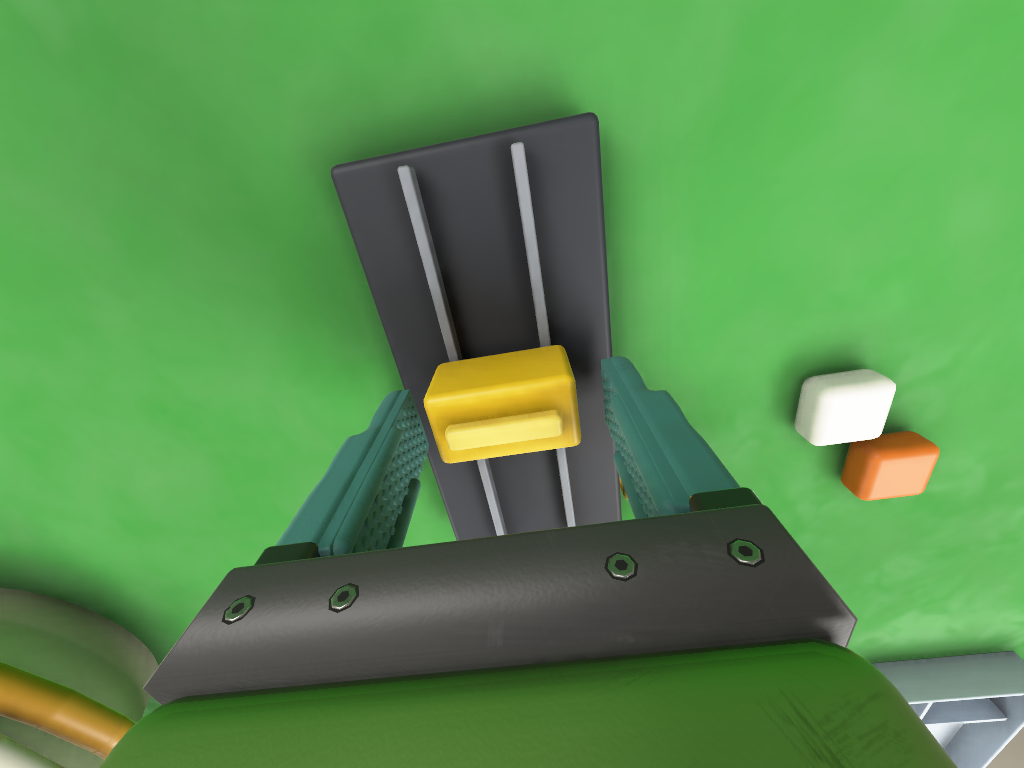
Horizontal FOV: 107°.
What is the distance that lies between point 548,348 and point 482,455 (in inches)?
1.79

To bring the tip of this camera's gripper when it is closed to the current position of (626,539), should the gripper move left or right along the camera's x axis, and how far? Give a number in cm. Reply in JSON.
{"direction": "right", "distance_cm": 1.9}

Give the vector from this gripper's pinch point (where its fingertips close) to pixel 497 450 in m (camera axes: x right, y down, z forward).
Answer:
(-0.004, 0.015, -0.022)

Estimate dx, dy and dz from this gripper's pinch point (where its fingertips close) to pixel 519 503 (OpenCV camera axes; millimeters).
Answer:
(5, 52, 40)

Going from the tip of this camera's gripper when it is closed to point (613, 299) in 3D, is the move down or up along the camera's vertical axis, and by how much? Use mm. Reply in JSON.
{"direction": "up", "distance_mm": 44}

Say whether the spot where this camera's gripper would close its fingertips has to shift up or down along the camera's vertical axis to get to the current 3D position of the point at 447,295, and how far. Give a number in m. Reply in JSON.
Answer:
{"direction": "up", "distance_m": 0.042}

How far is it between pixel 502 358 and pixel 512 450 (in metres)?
0.03

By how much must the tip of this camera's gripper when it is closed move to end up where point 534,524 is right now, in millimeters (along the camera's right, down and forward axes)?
(13, 65, 47)

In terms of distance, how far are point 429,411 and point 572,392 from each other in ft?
0.15

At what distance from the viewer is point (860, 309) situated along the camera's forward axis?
166mm

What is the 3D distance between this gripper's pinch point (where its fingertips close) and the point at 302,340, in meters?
0.10

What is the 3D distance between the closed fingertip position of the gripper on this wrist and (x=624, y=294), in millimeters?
68

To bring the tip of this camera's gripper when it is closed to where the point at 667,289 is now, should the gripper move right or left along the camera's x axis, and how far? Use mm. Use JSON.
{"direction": "right", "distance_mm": 67}

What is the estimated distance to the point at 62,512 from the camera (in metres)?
0.22

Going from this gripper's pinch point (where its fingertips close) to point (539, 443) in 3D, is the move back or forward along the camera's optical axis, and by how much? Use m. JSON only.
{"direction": "back", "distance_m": 0.023}

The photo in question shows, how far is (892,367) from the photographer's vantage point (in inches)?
7.02

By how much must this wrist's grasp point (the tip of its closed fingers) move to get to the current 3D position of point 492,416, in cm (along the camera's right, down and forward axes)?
(-0.6, 0.2, -2.8)

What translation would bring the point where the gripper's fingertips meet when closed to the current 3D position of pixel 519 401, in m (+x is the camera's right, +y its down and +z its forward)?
(0.003, -0.003, -0.031)

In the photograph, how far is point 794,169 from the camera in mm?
141

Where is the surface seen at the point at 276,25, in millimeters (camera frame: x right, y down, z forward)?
(-76, -115, 123)
